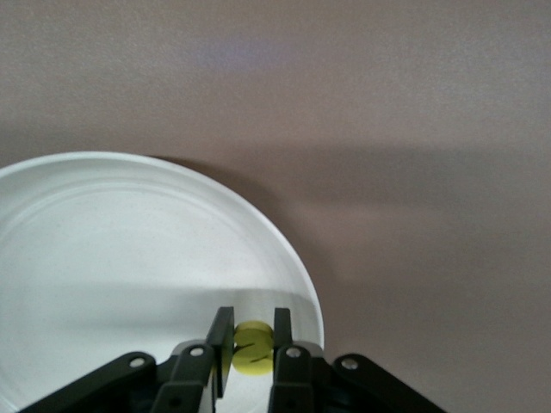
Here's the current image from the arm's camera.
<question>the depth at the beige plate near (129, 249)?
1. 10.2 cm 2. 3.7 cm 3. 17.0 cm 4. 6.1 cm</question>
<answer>3. 17.0 cm</answer>
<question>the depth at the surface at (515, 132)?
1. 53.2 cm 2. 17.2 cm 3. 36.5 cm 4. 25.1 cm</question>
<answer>2. 17.2 cm</answer>
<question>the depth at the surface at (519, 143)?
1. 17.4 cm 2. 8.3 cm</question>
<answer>1. 17.4 cm</answer>
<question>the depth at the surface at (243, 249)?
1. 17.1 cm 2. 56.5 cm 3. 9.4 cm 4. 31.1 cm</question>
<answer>1. 17.1 cm</answer>
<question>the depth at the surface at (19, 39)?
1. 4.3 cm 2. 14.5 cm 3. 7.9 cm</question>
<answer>2. 14.5 cm</answer>
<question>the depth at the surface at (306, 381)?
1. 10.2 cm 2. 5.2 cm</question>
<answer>1. 10.2 cm</answer>
